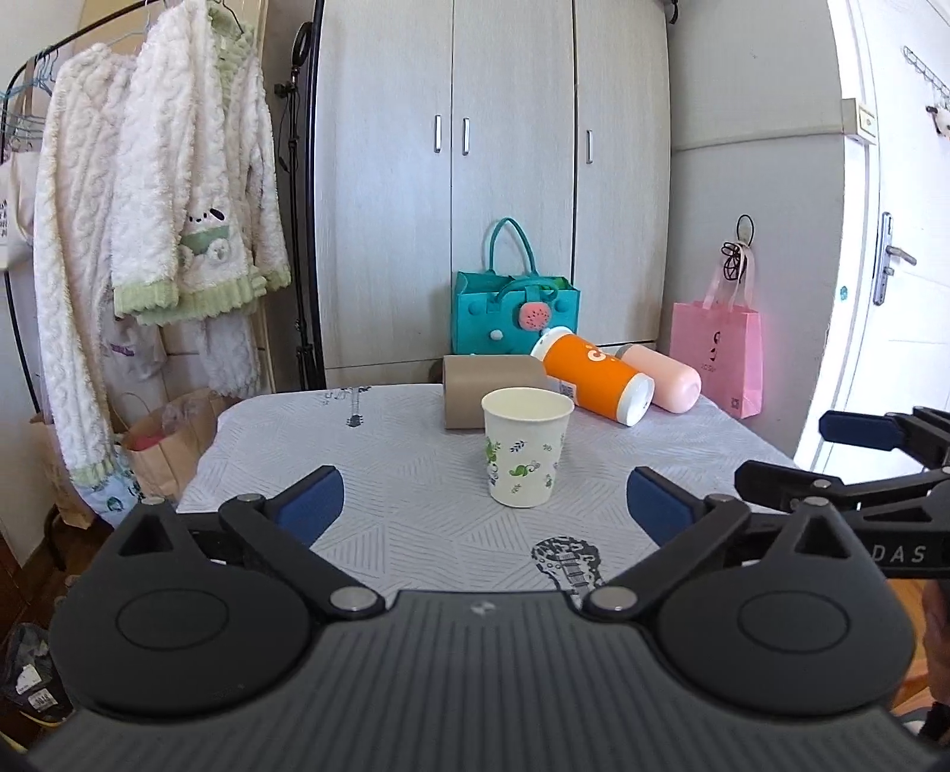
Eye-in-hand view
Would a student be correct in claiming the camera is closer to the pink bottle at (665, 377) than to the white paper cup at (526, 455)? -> No.
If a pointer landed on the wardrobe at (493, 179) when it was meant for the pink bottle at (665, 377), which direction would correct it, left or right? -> Right.
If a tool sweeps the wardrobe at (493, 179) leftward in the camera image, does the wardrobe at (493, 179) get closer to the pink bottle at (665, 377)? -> No.
